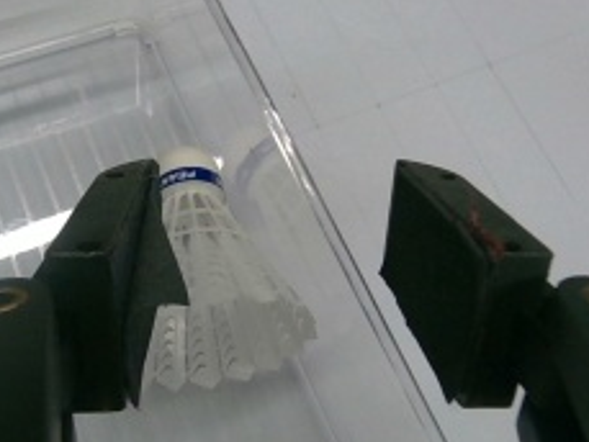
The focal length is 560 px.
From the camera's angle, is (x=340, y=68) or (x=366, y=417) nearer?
(x=366, y=417)

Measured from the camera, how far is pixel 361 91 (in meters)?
0.248

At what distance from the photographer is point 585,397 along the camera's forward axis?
69mm

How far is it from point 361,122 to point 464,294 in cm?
16.1

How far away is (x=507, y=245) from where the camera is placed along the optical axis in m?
0.088

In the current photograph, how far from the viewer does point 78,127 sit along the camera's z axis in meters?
0.214

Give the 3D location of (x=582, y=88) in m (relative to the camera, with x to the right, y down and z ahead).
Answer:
(0.134, -0.062, 0.275)

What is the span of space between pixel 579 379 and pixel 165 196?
0.449 ft

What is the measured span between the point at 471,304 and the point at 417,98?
0.588 feet

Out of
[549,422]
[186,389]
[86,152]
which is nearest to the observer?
[549,422]

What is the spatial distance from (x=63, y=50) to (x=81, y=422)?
147mm

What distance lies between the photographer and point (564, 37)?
0.283 meters

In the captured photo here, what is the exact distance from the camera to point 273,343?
0.558 ft

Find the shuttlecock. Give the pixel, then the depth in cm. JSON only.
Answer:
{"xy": [217, 286], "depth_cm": 15.8}

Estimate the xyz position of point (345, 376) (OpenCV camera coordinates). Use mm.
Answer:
(18, 57, 205)

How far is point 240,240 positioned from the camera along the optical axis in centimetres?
17.3

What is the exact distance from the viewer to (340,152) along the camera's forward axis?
0.236 m

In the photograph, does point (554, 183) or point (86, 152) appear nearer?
point (86, 152)
